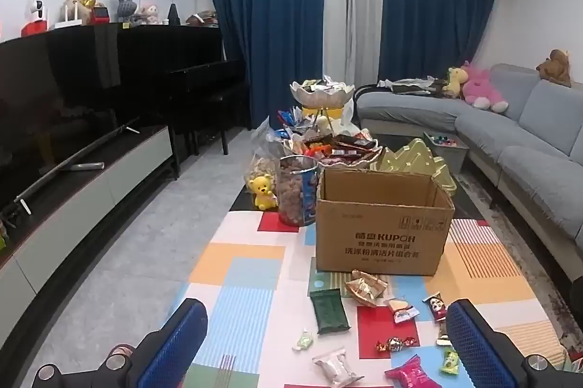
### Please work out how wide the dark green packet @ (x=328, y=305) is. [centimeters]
4.7 cm.

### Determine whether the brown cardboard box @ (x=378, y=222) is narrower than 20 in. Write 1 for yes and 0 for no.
1

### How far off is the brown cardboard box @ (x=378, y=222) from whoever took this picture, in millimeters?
475 mm.

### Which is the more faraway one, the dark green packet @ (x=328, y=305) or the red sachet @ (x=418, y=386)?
The dark green packet.

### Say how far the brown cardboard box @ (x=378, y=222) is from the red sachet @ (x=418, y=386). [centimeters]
26.5 cm.

